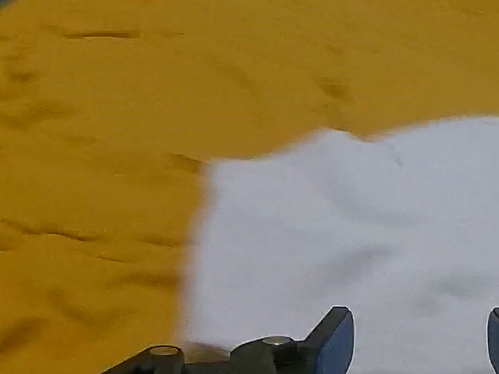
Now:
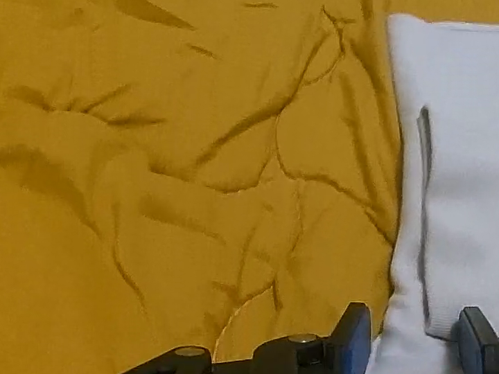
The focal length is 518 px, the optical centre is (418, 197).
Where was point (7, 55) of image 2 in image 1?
[112, 208]
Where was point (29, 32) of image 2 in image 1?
[120, 190]
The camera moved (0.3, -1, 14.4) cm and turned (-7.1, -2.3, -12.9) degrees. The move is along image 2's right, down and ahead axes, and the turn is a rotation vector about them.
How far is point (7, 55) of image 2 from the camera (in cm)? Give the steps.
Match in image 1: (112, 208)
Lens distortion: too large to triangulate
Estimated depth ≈ 18.9 cm
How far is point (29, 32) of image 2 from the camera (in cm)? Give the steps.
Match in image 1: (120, 190)
Lens distortion: too large to triangulate
Estimated depth ≈ 20.3 cm
